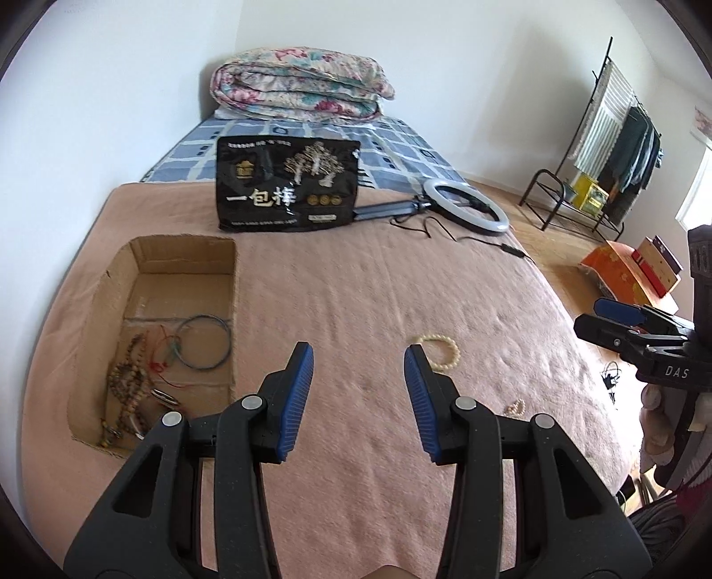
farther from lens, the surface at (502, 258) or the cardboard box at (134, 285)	the surface at (502, 258)
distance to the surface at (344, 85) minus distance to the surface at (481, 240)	31.4 centimeters
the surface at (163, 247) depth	29.2 centimeters
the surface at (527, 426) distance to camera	6.2 centimeters
